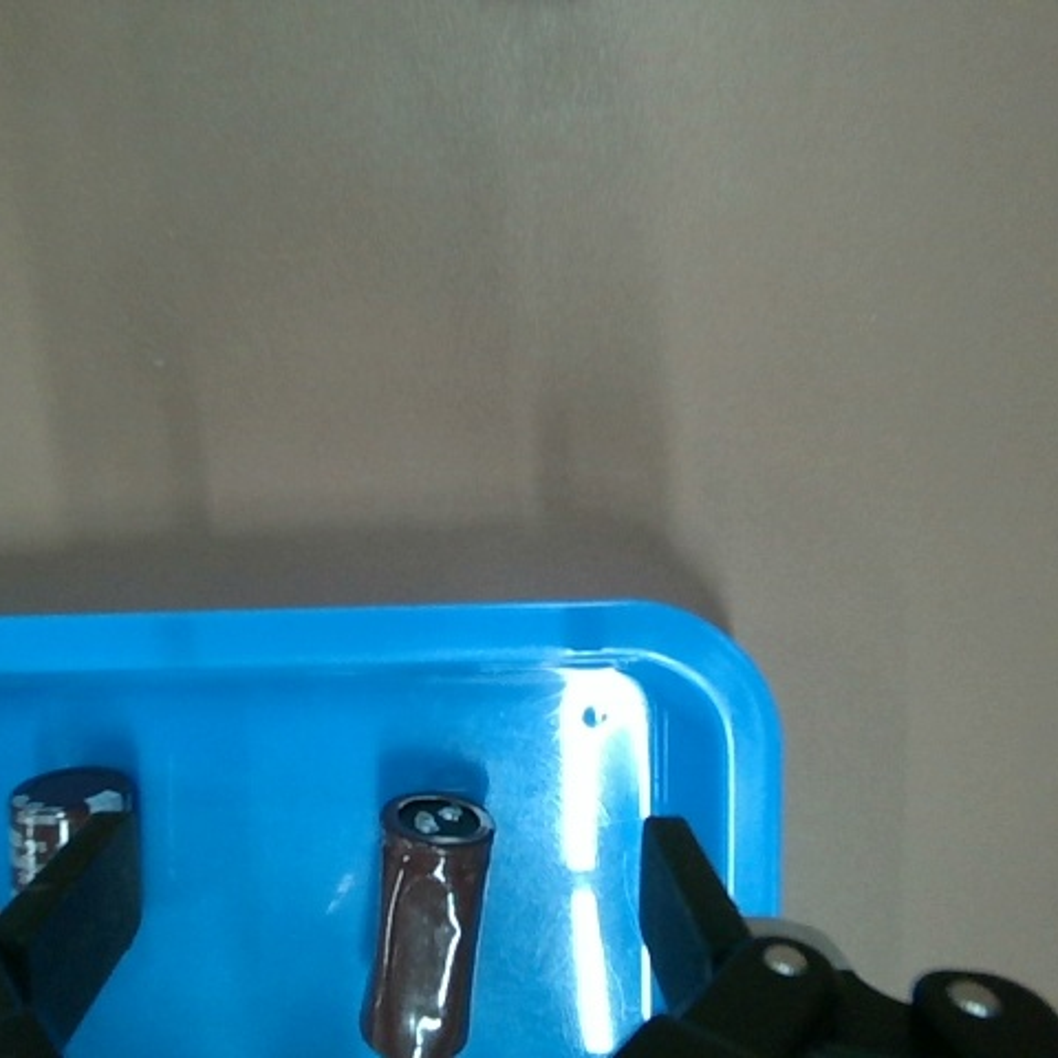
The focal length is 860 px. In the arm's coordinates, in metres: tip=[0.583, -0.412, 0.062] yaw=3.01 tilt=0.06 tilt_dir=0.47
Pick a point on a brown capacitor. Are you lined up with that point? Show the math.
Brown capacitor: at (439, 836)
Going straight down, the gripper lands at: (418, 739)
Offset right in the picture ≈ 0.007 m
Offset up in the picture ≈ -0.015 m
Picture right, in the arm's axes = (cos(yaw), sin(yaw)) = (cos(3.01), sin(3.01)) = (-0.991, 0.131)
Picture up, in the arm's axes = (-sin(yaw), cos(yaw)) = (-0.131, -0.991)
Move = offset right × picture right + offset up × picture up = 0.007 × (-0.991, 0.131) + (-0.015) × (-0.131, -0.991) = (-0.005, 0.016) m
New position = tip + move = (0.583, -0.412) + (-0.005, 0.016) = (0.578, -0.396) m
Distance to move = √((-0.005)² + 0.016²) = 0.017 m
Lined up (within 0.02 m)? 0.017 < 0.02, so yes
